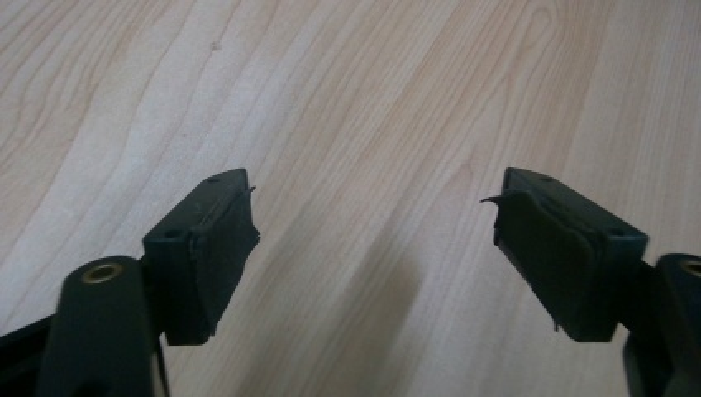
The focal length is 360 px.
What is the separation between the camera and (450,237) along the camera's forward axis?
0.137m

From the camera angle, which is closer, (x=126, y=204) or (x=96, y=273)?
(x=96, y=273)

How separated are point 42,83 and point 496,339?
0.187 m

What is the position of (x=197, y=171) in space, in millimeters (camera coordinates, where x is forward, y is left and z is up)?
(126, 54, 10)

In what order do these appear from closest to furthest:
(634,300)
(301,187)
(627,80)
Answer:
1. (634,300)
2. (301,187)
3. (627,80)

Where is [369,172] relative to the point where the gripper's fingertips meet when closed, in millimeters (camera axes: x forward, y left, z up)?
(30, -2, 5)

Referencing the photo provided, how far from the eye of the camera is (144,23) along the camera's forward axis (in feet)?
0.465

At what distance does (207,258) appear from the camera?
7.2 cm

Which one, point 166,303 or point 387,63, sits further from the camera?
point 387,63

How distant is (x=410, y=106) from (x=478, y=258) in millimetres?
67

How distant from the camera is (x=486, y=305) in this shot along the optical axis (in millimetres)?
131

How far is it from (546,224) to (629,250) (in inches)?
0.68

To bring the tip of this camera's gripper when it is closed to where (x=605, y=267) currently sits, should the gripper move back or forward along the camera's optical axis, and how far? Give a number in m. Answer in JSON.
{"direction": "back", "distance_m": 0.041}

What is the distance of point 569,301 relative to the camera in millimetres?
74

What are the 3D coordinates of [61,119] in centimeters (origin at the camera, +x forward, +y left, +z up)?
(12.5, 10.1, 2.8)

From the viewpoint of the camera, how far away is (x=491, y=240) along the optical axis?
0.458 feet

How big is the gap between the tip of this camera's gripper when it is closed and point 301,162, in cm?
3.6

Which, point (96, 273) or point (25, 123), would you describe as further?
point (25, 123)

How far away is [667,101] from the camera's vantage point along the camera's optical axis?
0.589 feet

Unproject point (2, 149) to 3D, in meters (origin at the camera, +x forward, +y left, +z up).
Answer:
(0.118, 0.115, 0.016)

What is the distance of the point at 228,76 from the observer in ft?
0.460

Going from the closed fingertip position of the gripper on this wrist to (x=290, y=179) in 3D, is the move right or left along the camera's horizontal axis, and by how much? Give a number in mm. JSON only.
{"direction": "left", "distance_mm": 27}

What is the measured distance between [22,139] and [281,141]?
0.086 meters

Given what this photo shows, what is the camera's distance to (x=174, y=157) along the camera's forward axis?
0.127 metres

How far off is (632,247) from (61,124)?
167 mm

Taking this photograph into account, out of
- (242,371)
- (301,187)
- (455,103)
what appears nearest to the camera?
(242,371)

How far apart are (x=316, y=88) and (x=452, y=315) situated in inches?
3.98
